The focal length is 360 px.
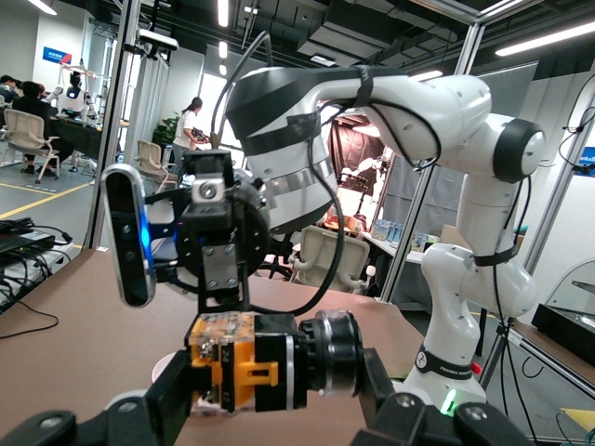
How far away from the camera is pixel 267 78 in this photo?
15.20 inches

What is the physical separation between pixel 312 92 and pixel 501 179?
37.5 cm

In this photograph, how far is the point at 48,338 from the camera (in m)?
0.74

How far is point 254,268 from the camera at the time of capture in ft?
1.04

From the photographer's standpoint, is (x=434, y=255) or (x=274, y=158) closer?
(x=274, y=158)

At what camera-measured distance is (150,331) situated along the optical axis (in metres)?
0.87

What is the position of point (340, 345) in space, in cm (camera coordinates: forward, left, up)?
(13.7, -1.5, -4.5)

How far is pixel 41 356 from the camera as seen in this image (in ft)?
2.26

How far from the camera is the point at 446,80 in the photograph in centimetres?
51.4

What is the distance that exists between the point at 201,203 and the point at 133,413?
183 mm

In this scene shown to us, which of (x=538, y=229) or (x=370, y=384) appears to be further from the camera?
(x=538, y=229)

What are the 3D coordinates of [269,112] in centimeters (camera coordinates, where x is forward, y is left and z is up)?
(38.4, 3.3, 12.2)

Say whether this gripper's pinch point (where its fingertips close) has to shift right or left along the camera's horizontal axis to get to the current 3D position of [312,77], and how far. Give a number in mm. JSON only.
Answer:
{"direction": "right", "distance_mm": 24}

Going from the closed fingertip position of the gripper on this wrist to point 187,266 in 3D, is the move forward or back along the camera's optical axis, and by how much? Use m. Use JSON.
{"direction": "forward", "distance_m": 0.124}

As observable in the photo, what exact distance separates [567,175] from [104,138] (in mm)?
1915

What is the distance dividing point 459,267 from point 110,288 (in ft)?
3.04

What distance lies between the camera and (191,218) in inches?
10.41

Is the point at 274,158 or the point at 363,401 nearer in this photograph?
the point at 363,401

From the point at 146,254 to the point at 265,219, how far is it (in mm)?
98

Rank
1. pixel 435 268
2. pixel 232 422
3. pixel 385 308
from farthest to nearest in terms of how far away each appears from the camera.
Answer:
pixel 385 308
pixel 435 268
pixel 232 422

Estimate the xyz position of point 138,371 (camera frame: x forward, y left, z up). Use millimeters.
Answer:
(725, 327, -293)

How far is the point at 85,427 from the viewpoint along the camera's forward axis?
0.354 ft

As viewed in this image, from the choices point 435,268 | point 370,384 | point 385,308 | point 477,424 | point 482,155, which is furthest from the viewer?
point 385,308

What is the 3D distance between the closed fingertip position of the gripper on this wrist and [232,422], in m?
0.59

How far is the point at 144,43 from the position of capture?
44.96 inches

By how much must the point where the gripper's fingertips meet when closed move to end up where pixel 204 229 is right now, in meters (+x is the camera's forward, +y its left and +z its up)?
(0.105, 0.061, 0.060)

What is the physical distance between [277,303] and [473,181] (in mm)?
801
